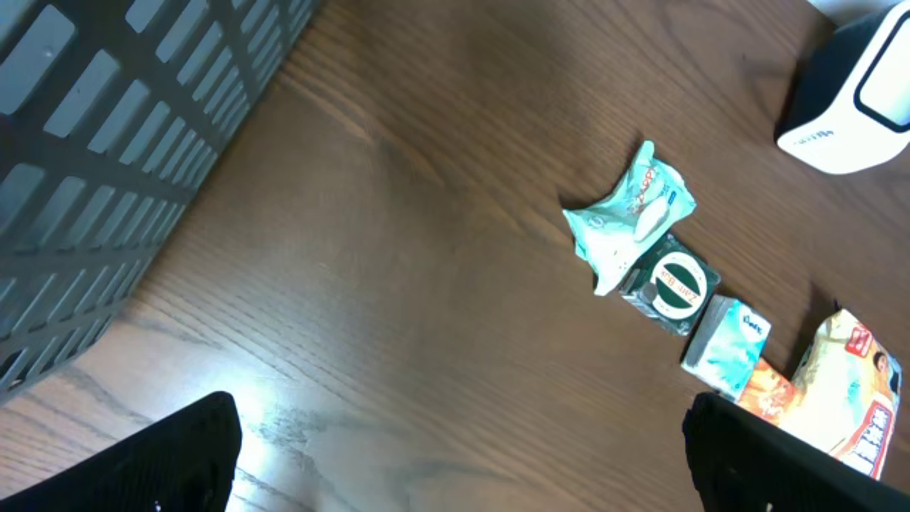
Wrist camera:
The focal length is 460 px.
Centering the tool tip on the round label at pixel [677, 276] calls for a sideways translation of 18 cm to the right.
The remaining forward travel before the fingers are even with the round label at pixel [677, 276] is 27 cm.
The forward offset of the teal packet at pixel [617, 226] from the gripper's fingertips along the gripper's axis is 26 cm.
The arm's lateral step to align the jaws with the teal packet at pixel [617, 226] is 12 cm to the right.
